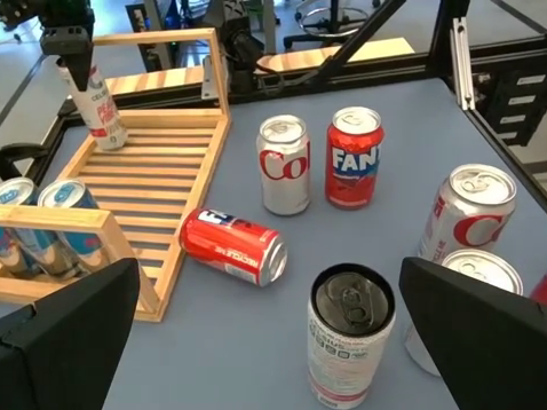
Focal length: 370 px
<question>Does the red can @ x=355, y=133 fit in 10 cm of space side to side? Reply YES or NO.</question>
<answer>YES</answer>
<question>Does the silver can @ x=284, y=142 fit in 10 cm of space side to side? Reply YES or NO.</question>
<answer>YES</answer>
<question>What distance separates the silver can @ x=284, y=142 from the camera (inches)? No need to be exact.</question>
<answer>The camera is 16 in from the silver can @ x=284, y=142.</answer>
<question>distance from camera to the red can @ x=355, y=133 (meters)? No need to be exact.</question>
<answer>It's about 0.41 m away.</answer>
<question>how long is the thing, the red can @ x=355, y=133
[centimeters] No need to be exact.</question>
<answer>About 13 cm, I think.</answer>
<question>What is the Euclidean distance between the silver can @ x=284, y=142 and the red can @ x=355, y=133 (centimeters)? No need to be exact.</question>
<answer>Looks like 8 cm.</answer>
